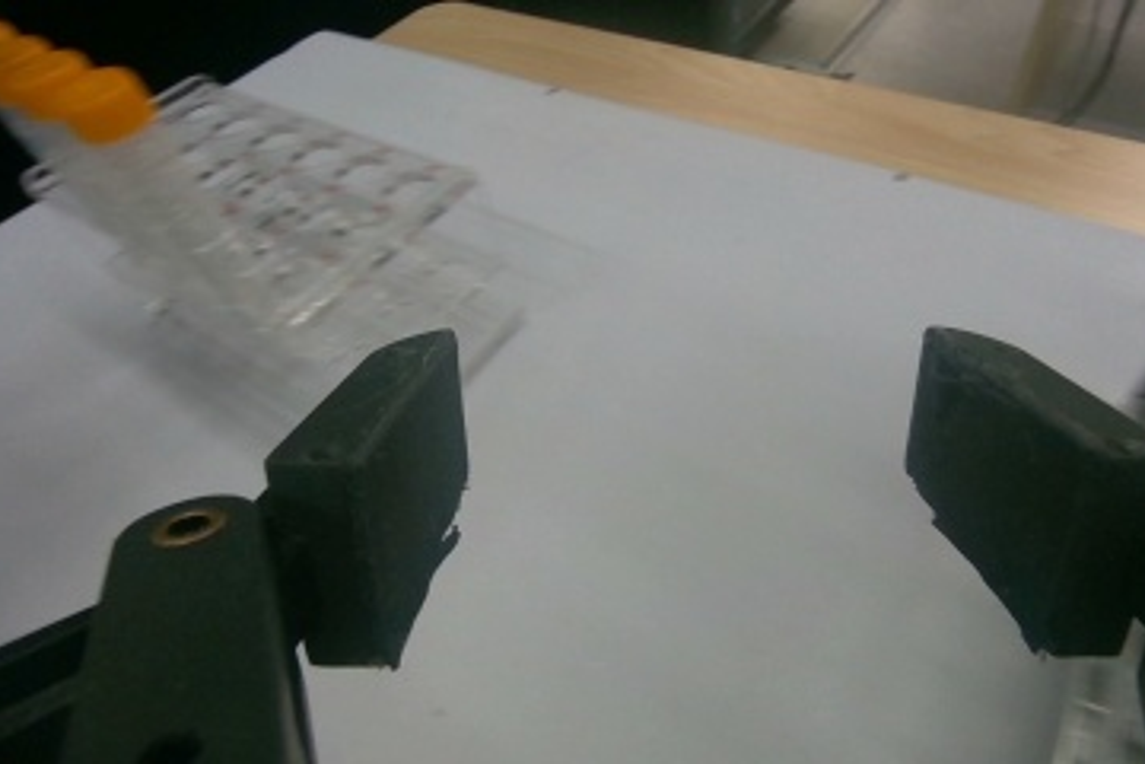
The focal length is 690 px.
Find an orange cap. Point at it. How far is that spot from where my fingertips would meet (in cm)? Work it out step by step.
Where the fingertips would meet: pixel (693, 422), depth ≈ 11.2 cm
Orange cap: pixel (103, 106), depth ≈ 19.5 cm
Ahead = object depth - fingertip depth = 19.5 - 11.2 = 8.3 cm
Right of the fingertips ≈ -16.1 cm
Down from the fingertips ≈ -8.5 cm
Distance = √(ahead² + right² + down²) = √(8.3² + (-16.1)² + (-8.5)²) = 20.0 cm
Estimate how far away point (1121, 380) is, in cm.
23.6
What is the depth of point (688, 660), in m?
0.195
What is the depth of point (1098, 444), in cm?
6.8
